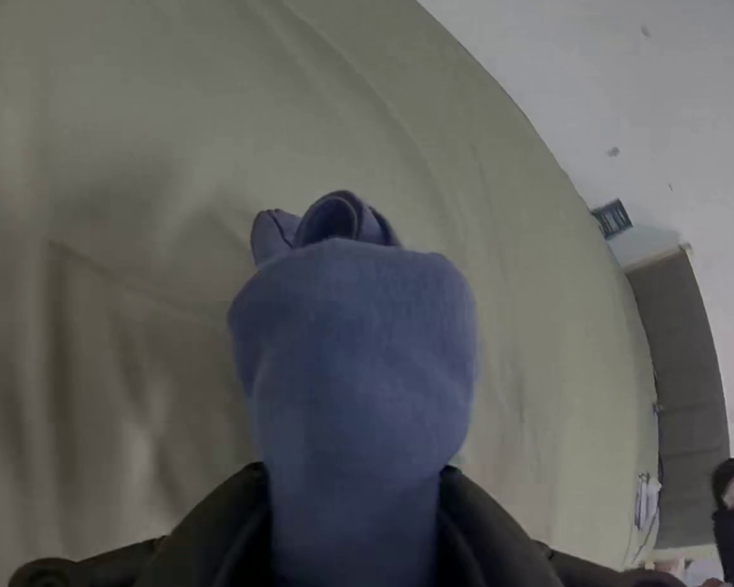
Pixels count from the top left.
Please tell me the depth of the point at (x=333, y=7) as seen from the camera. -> 36.7 cm
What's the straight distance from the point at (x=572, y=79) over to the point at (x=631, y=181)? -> 47.7 cm
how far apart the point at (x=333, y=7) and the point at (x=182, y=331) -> 43.7 cm
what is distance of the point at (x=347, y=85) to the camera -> 31.7 cm
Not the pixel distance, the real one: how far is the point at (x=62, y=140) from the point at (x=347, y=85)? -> 25.9 cm
